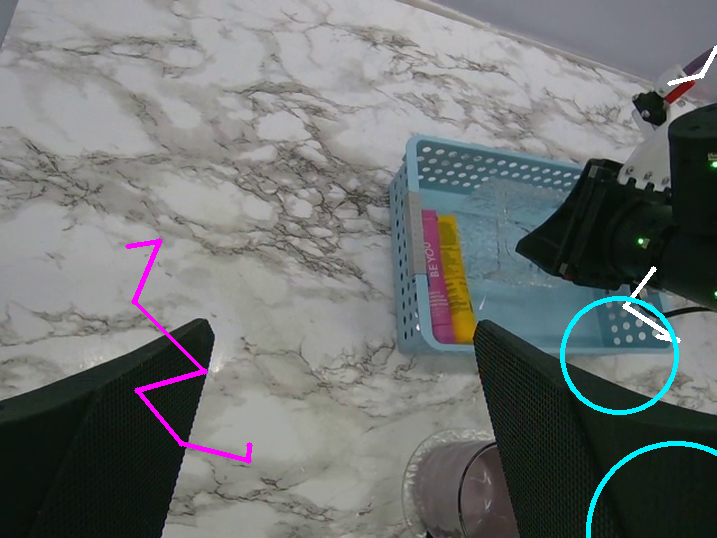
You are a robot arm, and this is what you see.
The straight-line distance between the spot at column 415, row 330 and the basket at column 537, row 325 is 0.192 metres.
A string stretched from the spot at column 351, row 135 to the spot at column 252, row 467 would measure 0.360 metres.
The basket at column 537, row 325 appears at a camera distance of 0.501 metres.
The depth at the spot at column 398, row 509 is 0.390 metres.
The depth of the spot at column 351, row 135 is 0.504 metres.
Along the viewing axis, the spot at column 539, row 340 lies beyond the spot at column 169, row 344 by 0.376 metres.
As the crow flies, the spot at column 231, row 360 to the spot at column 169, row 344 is 0.278 metres.
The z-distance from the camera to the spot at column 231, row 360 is 0.385 metres.
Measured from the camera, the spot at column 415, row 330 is 0.387 metres away.
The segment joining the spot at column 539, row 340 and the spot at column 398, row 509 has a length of 0.241 metres.
